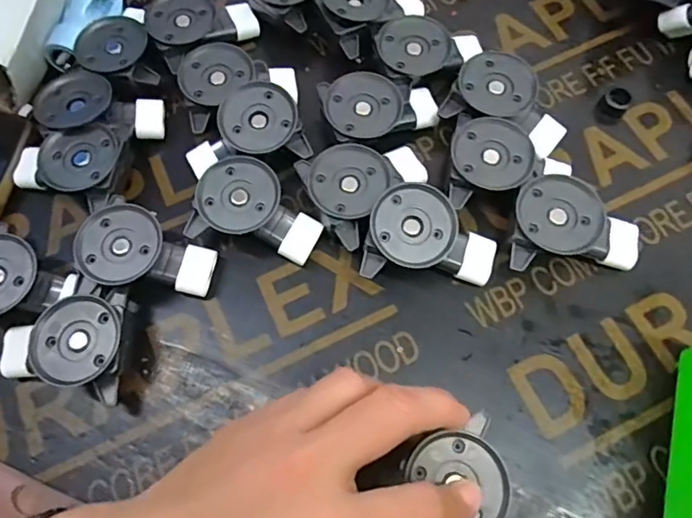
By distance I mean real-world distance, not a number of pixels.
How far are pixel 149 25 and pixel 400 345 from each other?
23.9 centimetres

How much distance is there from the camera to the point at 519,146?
0.931 feet

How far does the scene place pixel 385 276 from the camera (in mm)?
288

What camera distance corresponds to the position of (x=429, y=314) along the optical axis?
28.0cm

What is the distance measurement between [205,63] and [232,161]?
7.1 cm

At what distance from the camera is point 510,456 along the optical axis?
0.845ft

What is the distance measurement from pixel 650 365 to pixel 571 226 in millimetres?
77

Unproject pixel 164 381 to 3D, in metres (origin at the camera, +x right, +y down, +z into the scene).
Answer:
(-0.092, 0.062, 0.270)

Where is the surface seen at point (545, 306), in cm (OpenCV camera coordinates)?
(10.3, 2.5, 28.2)

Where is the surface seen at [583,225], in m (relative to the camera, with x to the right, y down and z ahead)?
(0.118, -0.017, 0.270)

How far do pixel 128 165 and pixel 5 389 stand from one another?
0.132 meters

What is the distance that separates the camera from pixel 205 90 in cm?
29.8

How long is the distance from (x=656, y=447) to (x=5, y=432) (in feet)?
1.025

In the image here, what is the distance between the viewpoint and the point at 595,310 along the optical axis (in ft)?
0.921

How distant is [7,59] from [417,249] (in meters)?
0.236

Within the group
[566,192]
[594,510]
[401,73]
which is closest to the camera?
[594,510]

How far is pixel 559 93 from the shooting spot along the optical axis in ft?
1.077

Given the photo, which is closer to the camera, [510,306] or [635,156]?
[510,306]

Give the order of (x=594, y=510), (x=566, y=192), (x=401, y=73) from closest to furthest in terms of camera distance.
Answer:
(x=594, y=510) → (x=566, y=192) → (x=401, y=73)

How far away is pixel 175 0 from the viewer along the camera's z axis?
32.1 cm

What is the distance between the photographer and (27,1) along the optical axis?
0.283 metres

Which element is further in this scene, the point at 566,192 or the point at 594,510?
the point at 566,192

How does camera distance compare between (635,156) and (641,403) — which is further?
(635,156)
